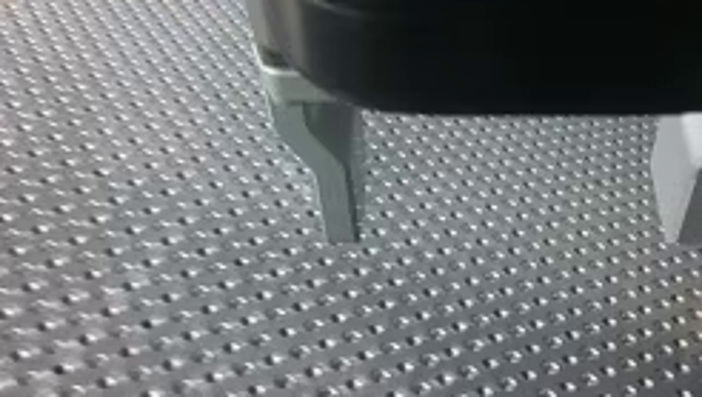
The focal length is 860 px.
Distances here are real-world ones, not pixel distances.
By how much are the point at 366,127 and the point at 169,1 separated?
0.740 feet

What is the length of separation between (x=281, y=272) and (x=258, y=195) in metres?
0.069

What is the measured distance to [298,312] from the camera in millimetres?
443

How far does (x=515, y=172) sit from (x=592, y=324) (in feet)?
0.494

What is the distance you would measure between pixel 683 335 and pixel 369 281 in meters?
0.178

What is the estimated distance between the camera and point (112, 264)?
0.454 meters

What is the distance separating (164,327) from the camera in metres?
0.422

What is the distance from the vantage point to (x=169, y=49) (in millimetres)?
657

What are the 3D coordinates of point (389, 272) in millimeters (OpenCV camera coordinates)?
(21, 41, 479)

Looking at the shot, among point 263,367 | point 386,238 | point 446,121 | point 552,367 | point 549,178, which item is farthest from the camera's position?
point 446,121

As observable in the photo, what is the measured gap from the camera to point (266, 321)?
1.428 feet

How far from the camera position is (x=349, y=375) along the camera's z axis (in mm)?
412

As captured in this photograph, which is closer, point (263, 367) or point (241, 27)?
point (263, 367)

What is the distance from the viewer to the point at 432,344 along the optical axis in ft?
1.432

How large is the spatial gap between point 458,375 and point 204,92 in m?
0.292

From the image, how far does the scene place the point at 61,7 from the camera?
68.5 centimetres

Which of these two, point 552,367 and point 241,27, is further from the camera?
point 241,27

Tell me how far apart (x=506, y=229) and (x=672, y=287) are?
105 mm

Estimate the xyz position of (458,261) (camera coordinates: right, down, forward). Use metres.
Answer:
(0.061, 0.036, 0.496)

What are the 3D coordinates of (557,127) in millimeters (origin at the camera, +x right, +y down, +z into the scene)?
(159, -55, 654)

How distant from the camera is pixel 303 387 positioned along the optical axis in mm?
403

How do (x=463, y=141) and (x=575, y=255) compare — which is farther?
(x=463, y=141)

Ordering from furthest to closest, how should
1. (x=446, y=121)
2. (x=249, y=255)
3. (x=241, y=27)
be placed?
(x=241, y=27) > (x=446, y=121) > (x=249, y=255)
